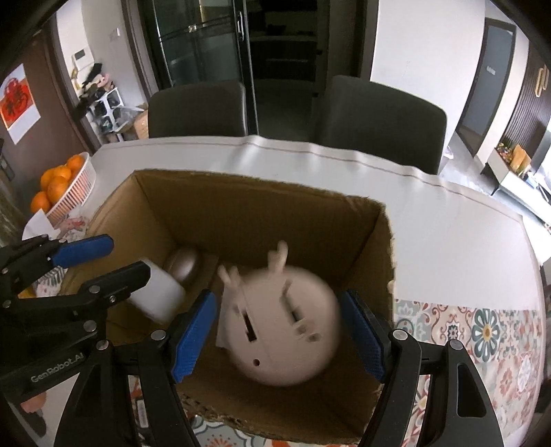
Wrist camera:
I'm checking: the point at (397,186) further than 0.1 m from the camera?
Yep
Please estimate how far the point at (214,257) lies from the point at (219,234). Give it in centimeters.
About 6.2 cm apart.
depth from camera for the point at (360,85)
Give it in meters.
Depth: 0.431 m.
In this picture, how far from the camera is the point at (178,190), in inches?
Somewhere near 6.8 in.
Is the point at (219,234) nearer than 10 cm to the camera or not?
Nope
